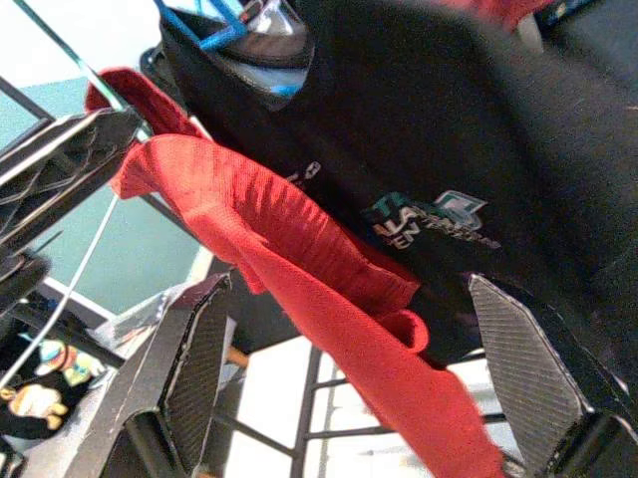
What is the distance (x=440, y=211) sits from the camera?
0.30 m

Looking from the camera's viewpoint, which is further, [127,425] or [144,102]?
[144,102]

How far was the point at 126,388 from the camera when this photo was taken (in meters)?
0.07

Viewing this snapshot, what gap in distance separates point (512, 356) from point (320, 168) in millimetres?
235

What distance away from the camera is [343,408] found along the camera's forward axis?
100.5 cm

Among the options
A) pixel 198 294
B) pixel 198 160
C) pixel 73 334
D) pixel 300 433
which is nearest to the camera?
pixel 198 294

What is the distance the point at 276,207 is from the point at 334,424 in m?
0.87

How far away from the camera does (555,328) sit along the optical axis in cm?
7.9

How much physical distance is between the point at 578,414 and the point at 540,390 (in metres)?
0.01

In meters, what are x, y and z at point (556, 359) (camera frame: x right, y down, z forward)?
(0.043, 0.023, 0.074)

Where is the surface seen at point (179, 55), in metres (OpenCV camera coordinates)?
(-0.094, -0.121, 0.272)

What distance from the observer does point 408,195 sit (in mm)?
303

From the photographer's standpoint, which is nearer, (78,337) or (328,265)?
(328,265)

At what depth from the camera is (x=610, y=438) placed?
6.6 centimetres

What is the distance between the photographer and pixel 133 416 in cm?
6.5

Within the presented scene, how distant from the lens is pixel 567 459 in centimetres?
7.2

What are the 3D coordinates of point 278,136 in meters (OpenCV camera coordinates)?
(-0.029, -0.071, 0.294)

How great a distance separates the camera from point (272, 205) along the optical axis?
267 millimetres

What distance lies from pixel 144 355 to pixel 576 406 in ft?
0.25

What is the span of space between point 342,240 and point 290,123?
3.58 inches

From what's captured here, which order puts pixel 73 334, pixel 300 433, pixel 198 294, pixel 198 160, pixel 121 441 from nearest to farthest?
pixel 121 441 < pixel 198 294 < pixel 198 160 < pixel 73 334 < pixel 300 433

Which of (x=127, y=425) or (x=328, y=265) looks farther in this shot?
(x=328, y=265)
